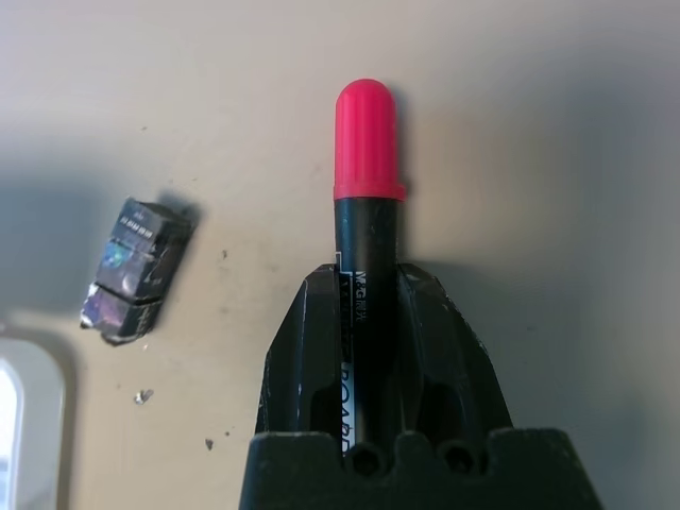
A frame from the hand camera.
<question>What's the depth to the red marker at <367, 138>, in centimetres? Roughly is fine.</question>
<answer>11</answer>
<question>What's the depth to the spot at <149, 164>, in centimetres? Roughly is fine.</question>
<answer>14</answer>
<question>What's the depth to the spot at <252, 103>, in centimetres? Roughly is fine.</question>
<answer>13</answer>
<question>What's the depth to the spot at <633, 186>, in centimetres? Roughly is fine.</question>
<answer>11</answer>
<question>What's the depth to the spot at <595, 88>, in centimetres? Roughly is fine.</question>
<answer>11</answer>
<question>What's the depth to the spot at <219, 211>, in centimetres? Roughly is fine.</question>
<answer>13</answer>
